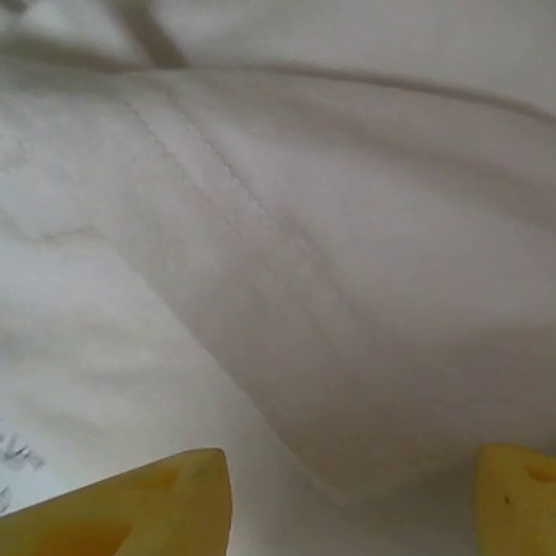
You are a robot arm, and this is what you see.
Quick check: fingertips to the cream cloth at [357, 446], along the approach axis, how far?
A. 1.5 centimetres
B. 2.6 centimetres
B
